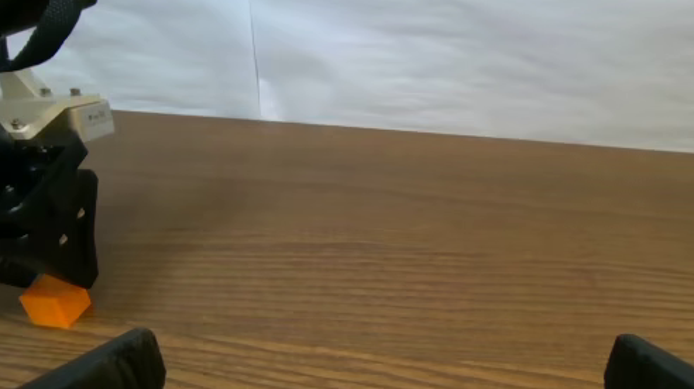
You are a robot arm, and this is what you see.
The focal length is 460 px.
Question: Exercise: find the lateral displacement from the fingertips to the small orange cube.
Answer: left by 22.4 centimeters

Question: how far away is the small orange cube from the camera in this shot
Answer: 31.0 centimeters

